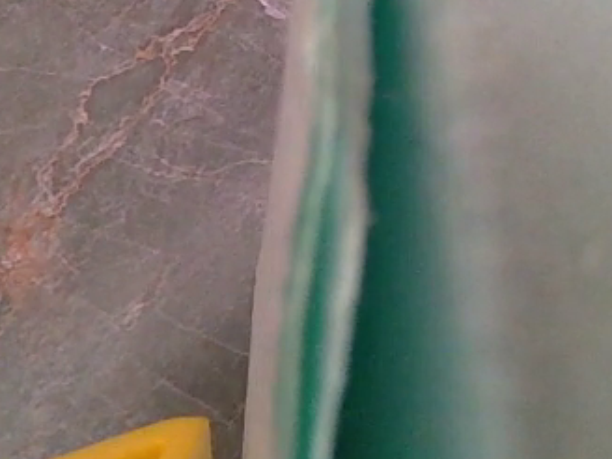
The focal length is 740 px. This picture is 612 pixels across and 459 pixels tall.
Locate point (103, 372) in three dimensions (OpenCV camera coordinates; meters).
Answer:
(-0.032, 0.023, 0.119)

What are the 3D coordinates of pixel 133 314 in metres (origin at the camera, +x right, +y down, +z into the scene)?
(-0.028, 0.014, 0.121)

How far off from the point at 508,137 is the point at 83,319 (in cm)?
7.8

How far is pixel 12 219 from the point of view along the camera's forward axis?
12.2 cm

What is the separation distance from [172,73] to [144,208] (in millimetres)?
25

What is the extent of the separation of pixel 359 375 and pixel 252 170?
0.126 ft

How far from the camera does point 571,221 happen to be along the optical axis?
0.413 ft

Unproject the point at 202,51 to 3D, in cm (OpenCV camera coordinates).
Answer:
(-1.9, -3.2, 13.1)

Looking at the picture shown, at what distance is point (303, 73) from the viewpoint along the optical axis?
13.1cm

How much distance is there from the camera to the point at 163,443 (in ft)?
0.290

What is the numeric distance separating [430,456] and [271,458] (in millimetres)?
24

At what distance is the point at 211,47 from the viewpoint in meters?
0.131

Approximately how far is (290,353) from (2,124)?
6.3 centimetres

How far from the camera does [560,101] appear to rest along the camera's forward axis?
0.130 metres

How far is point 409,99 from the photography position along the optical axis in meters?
0.130

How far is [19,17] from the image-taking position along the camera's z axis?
129 mm

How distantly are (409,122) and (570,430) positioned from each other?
0.056 metres

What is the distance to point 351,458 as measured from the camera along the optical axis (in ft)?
0.382
